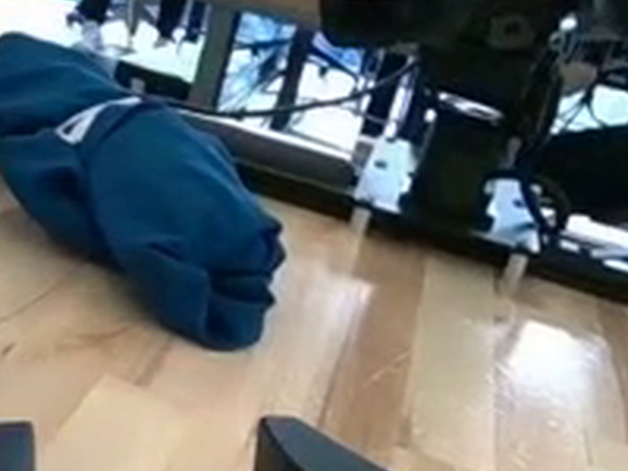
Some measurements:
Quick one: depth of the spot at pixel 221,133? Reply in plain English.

0.813 metres from the camera.

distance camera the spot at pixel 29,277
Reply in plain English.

About 0.533 metres.

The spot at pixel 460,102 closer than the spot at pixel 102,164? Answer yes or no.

no

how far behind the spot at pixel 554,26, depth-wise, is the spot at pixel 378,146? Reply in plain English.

Depth difference is 0.240 metres.

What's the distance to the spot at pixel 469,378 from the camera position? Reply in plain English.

Roughly 0.578 metres from the viewpoint.

